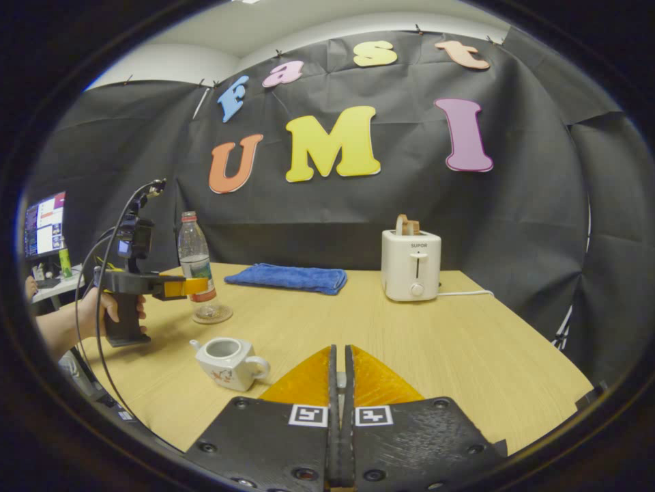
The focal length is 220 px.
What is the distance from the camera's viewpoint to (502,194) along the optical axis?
48.6cm

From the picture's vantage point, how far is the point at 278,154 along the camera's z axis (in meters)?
0.81

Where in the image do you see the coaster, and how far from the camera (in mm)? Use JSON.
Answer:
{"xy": [215, 318], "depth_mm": 386}

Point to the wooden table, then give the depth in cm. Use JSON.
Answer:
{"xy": [451, 341], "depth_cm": 27.5}

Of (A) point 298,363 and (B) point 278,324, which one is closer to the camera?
(A) point 298,363

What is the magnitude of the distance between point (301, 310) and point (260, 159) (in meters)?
0.74

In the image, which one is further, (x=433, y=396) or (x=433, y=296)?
(x=433, y=296)

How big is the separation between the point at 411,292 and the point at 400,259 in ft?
0.28

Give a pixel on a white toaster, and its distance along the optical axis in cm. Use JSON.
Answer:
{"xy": [411, 264], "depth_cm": 43.7}

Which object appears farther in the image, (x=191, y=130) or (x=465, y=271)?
(x=191, y=130)

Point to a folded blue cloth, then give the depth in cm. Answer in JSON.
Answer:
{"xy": [288, 277], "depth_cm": 61.4}

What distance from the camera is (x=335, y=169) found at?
2.356 ft

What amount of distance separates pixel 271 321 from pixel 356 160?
0.60 m

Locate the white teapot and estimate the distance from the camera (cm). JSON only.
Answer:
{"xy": [226, 359], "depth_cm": 18.5}

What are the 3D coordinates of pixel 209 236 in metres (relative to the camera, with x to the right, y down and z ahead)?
(-0.585, -0.055, 0.963)

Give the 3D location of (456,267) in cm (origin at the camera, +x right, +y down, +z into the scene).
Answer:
(42.8, 8.0, 63.4)

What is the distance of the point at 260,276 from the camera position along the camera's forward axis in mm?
623

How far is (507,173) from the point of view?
0.46 metres

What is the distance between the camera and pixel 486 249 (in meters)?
0.55

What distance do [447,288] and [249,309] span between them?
49.9 cm

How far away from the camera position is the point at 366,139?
2.130ft

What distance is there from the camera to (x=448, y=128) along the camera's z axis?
1.641 feet
